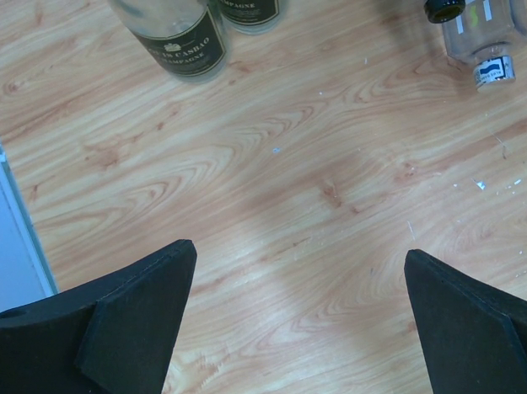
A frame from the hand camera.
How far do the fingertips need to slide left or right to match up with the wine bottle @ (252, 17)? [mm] Left: 55 mm
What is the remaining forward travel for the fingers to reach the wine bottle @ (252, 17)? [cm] 31.4 cm
